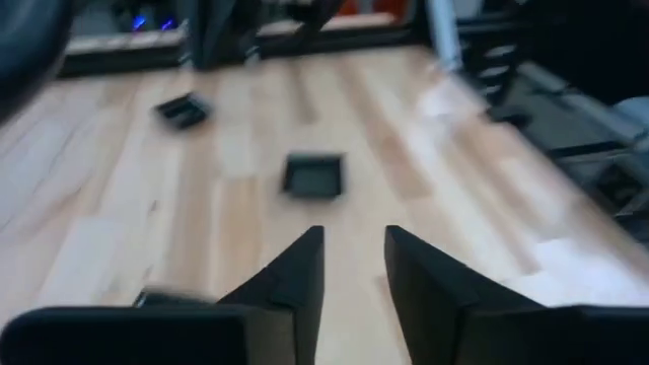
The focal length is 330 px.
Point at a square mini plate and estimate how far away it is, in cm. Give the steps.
Position in the image: (314, 170)
Edges: (284, 175), (342, 176)
Size in the image = √((342 - 284)² + (176 - 175)²) = 58 px
Physical size ≈ 6.0 cm
Distance = focal length × physical size / size in the image = 330 × 6.0 / 58 = 34.1 cm
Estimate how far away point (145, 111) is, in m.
0.455
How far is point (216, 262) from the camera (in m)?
0.278
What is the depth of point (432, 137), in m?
0.402
